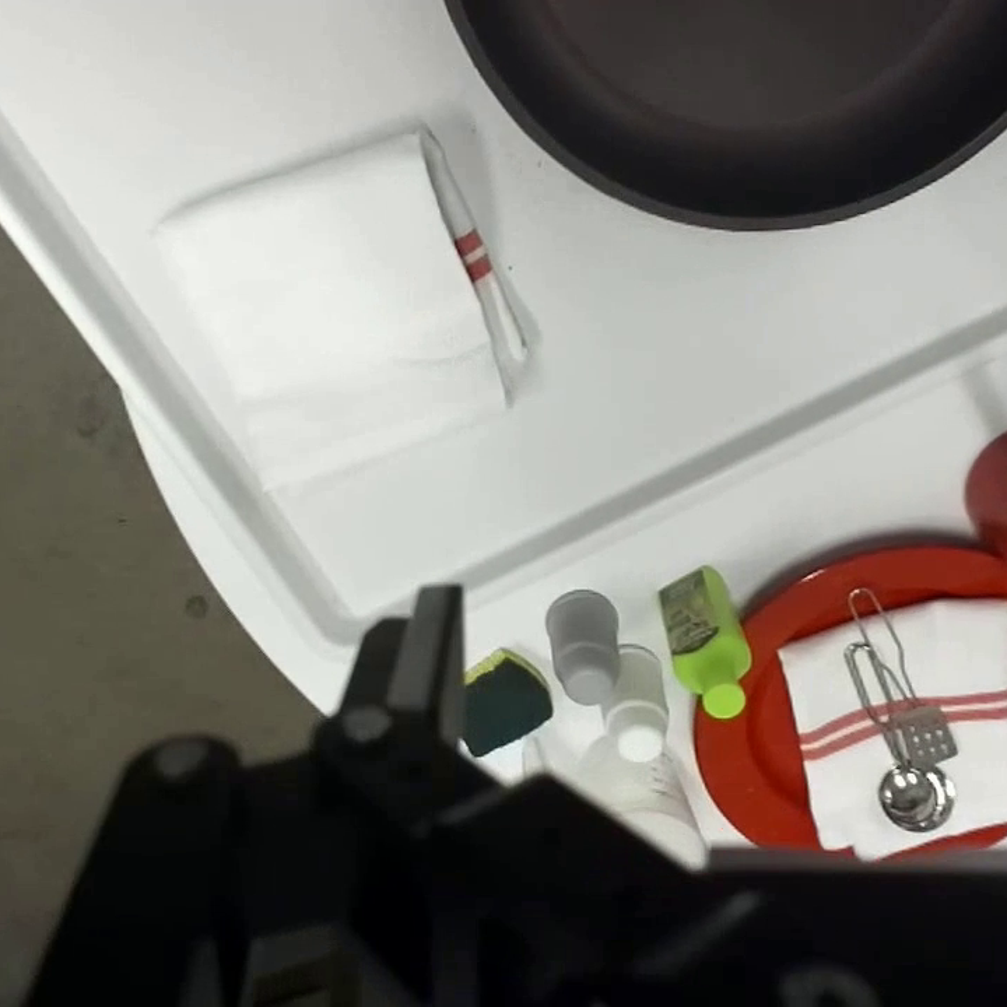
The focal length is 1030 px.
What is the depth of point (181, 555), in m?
1.396
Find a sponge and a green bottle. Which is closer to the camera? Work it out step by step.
Sponge: at (505, 700), depth ~ 65.6 cm
Green bottle: at (706, 637), depth ~ 56.8 cm
Depths: 56.8 < 65.6
Answer: green bottle
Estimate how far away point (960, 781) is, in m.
0.681
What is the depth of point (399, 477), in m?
0.603
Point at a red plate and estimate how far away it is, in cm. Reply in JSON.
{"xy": [733, 761], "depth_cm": 67.8}
